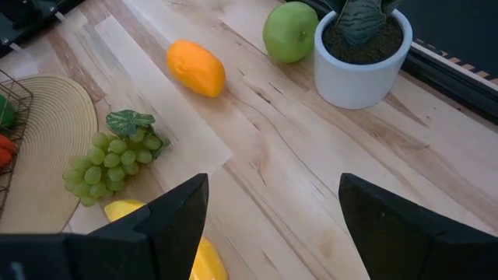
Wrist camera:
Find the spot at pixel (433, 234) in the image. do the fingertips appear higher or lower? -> higher
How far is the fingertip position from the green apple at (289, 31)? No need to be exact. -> 25 cm
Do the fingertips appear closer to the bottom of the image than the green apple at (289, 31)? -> yes
